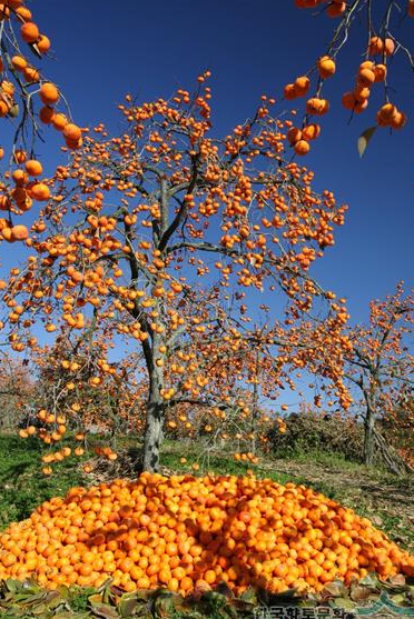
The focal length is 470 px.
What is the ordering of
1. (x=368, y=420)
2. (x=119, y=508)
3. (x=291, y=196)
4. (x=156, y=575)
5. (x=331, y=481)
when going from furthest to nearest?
1. (x=368, y=420)
2. (x=331, y=481)
3. (x=291, y=196)
4. (x=119, y=508)
5. (x=156, y=575)

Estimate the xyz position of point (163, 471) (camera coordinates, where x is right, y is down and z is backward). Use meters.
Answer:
(-0.83, 3.07, -8.89)

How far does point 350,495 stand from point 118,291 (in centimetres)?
525

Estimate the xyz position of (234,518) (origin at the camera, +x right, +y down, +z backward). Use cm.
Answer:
(28, 215, -484)

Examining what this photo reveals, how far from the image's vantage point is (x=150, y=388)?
7971 mm

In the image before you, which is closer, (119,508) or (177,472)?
(119,508)

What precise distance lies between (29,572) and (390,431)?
1625cm

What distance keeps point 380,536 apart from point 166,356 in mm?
4123

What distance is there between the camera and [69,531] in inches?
197

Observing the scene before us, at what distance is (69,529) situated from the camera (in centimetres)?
502

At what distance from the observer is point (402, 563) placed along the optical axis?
15.7 feet

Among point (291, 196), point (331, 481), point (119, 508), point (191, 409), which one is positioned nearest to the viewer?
point (119, 508)

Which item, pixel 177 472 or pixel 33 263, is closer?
pixel 33 263

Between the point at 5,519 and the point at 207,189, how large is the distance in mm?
5894

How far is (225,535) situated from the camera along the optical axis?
15.4 feet

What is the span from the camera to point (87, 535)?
4.93 metres

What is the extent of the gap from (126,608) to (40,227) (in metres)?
4.13

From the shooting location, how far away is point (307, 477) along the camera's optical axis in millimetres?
9598

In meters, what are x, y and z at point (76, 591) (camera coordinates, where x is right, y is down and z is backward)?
(-1.15, 2.49, -4.14)

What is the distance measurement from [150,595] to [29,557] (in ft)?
4.54

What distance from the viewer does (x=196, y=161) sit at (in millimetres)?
7745

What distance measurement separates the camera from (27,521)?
5.48 m

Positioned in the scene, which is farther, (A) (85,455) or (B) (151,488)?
(A) (85,455)
